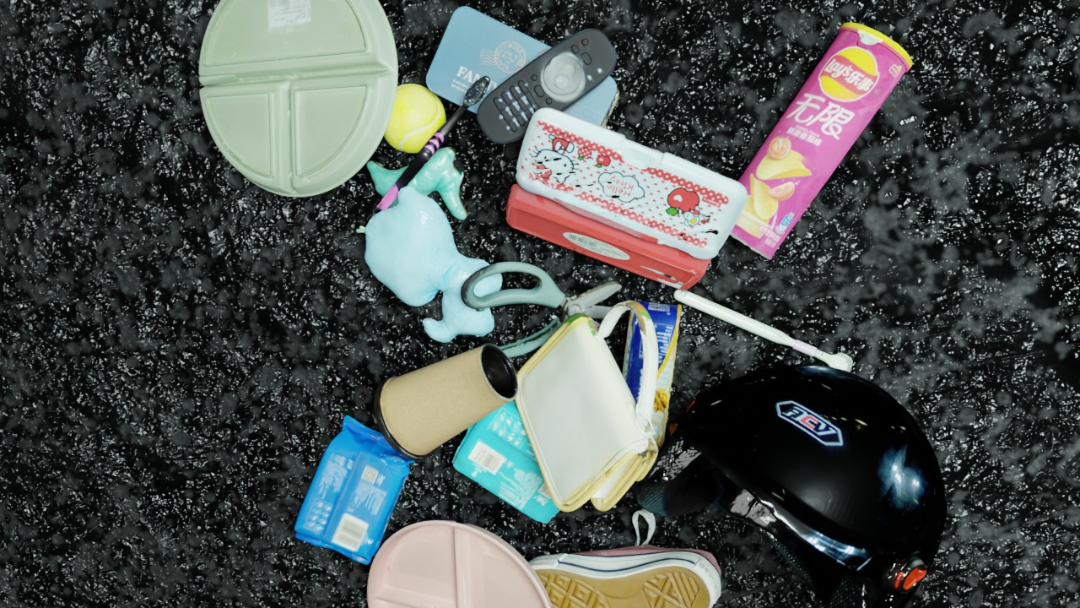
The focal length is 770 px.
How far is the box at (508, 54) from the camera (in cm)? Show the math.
Opposite edges: (439, 44), (605, 124)
Real span across the view ~ 17.6 cm
Span in pixels = sqrt((605 - 439)**2 + (124 - 44)**2) = 184 px
Distance = focal length * real span / span in pixels = 770 * 17.6 / 184 = 73.7 cm
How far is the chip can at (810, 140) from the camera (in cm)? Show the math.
Opposite edges: (883, 35), (736, 238)
Real span across the view ~ 23.2 cm
Span in pixels = sqrt((883 - 736)**2 + (238 - 35)**2) = 251 px
Distance = focal length * real span / span in pixels = 770 * 23.2 / 251 = 71.2 cm
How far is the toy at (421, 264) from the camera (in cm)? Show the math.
Opposite edges: (381, 211), (490, 331)
Real span across the view ~ 16.5 cm
Span in pixels = sqrt((490 - 381)**2 + (331 - 211)**2) = 162 px
Distance = focal length * real span / span in pixels = 770 * 16.5 / 162 = 78.4 cm
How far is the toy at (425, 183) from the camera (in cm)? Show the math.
Opposite edges: (370, 175), (463, 175)
Real span across the view ~ 9.4 cm
Span in pixels = 463 - 370 = 93 px
Distance = focal length * real span / span in pixels = 770 * 9.4 / 93 = 77.8 cm
